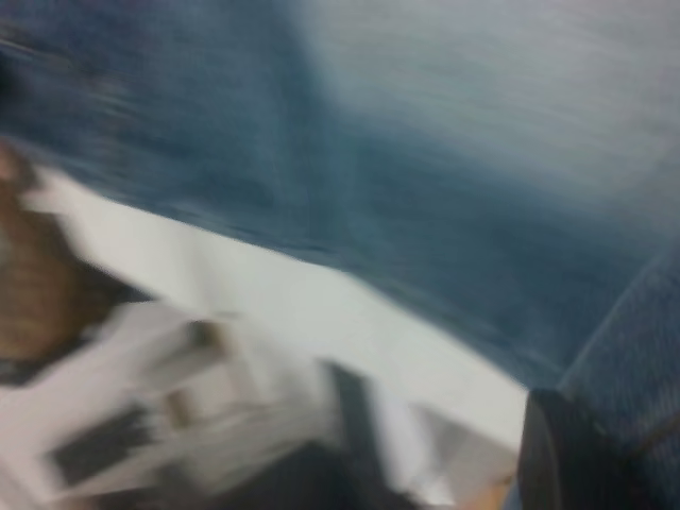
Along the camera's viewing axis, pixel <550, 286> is 0.21 m out.
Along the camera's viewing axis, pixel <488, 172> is 0.20 m out.
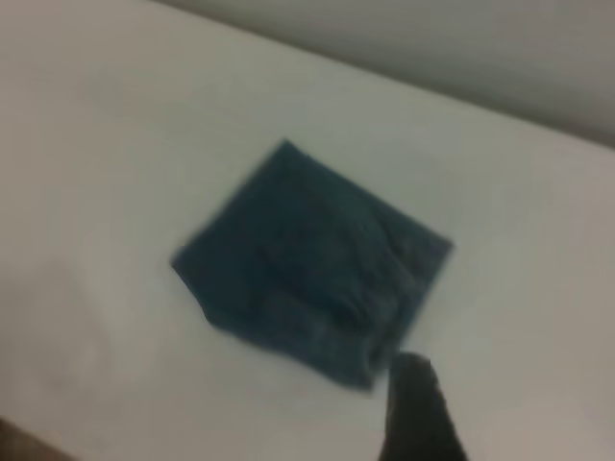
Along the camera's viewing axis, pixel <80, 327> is 0.65 m out.
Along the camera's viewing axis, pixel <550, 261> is 0.65 m out.
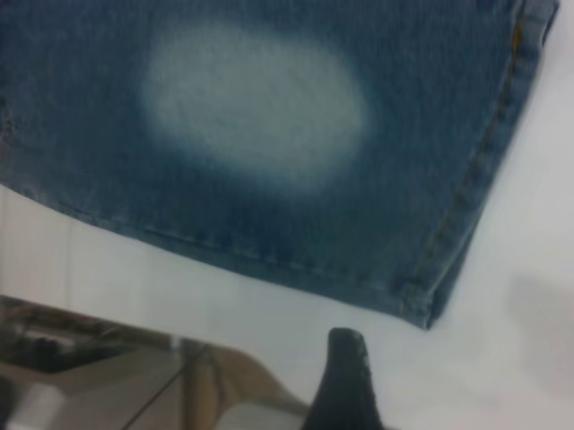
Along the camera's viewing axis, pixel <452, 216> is 0.31 m out.
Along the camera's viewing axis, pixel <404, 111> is 0.32 m out.
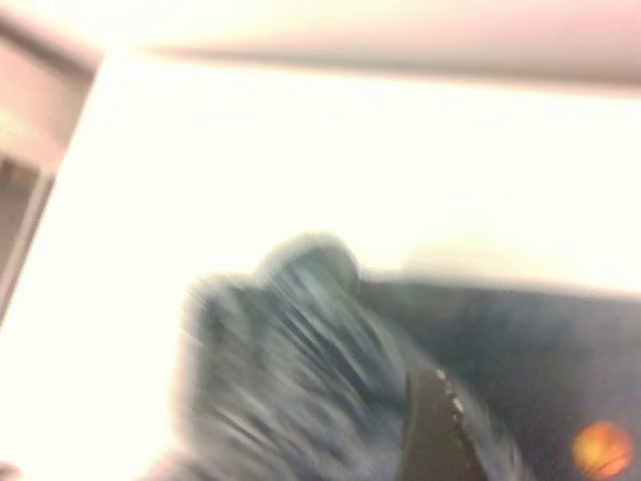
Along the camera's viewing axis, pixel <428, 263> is 0.44 m out.
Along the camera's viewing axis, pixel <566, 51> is 0.44 m out.
